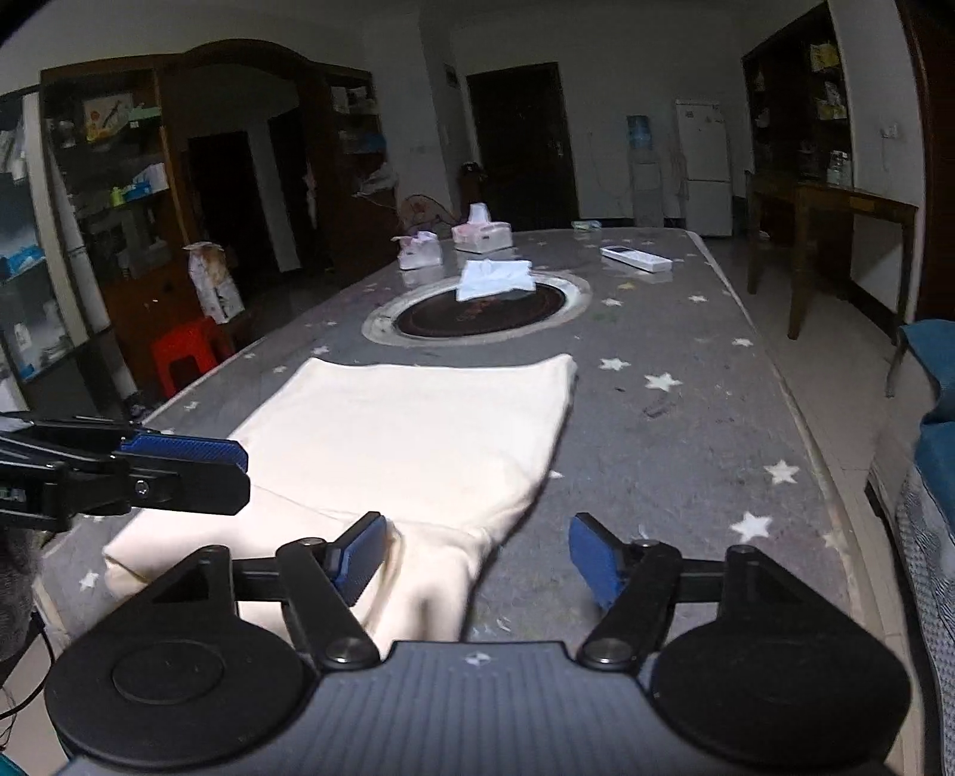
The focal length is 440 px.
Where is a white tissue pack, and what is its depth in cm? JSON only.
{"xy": [496, 278], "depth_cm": 67.6}
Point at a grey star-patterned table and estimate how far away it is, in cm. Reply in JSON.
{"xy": [687, 430], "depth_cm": 28.2}
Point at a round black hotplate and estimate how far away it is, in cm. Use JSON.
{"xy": [478, 311], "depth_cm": 57.5}
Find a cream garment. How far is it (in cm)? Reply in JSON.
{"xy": [418, 442], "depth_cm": 31.2}
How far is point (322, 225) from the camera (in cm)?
365.9
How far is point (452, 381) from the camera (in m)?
0.38
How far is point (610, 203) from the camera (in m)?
4.29
